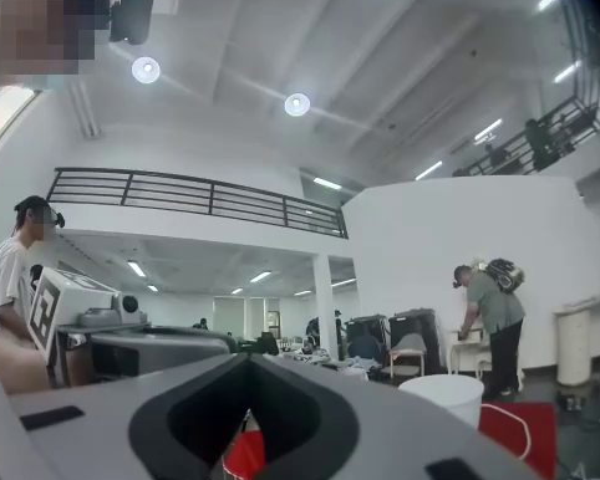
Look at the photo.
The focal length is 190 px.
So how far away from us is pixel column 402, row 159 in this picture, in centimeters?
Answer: Approximately 491.4 cm
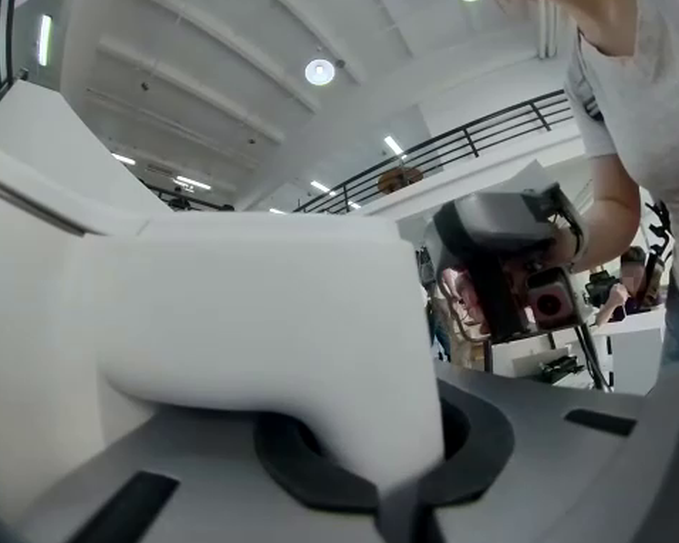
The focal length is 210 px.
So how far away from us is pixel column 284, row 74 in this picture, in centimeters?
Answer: Approximately 270.6 cm
